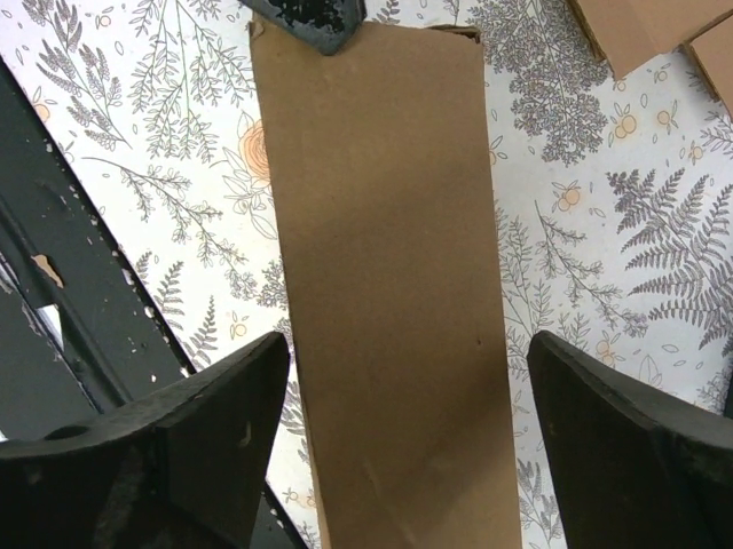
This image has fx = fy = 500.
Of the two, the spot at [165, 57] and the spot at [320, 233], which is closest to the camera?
The spot at [320, 233]
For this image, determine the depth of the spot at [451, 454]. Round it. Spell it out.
Thirteen centimetres
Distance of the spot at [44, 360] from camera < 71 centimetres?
Yes
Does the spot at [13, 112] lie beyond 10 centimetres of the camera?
Yes
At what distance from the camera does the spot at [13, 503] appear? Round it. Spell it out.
Five centimetres
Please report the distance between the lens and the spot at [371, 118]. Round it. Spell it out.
Twelve centimetres
